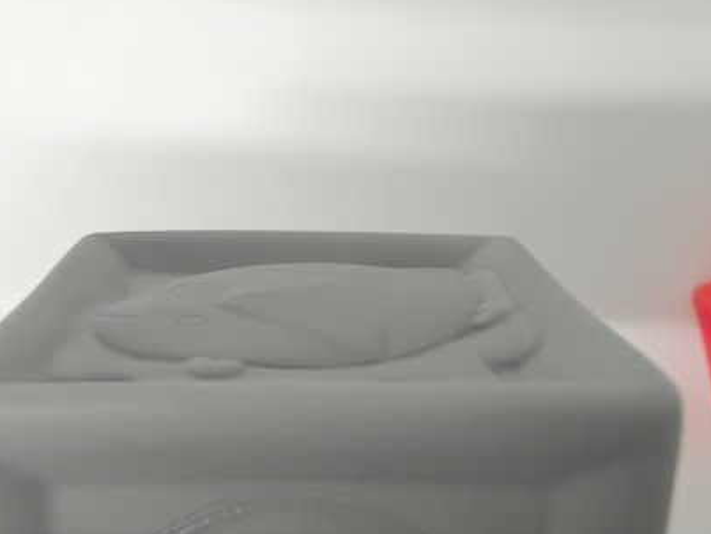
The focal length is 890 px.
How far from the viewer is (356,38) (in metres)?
0.232

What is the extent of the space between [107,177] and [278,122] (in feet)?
0.158

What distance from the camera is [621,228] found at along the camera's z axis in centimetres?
24.7

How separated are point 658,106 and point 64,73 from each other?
0.154 metres

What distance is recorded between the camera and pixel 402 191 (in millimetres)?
242

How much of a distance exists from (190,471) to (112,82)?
0.612 ft

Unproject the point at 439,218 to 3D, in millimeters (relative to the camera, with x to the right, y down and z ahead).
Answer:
(23, -13, 244)

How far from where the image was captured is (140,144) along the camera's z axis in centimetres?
23.5

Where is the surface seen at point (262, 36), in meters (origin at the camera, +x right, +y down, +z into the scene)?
(-0.024, -0.059, 0.230)

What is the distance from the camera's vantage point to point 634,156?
24.2 cm

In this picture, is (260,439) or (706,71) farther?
(706,71)

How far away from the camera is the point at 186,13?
0.228m

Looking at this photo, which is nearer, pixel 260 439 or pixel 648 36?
pixel 260 439

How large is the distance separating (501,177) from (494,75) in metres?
0.027

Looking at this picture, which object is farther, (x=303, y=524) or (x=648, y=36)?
(x=648, y=36)

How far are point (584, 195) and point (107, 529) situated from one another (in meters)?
0.200

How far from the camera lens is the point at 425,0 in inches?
9.06

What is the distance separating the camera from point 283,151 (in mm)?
238

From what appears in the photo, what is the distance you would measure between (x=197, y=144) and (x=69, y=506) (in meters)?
0.181

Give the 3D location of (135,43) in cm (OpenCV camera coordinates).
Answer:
(-5.6, -5.7, 22.9)

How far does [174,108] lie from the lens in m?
0.234
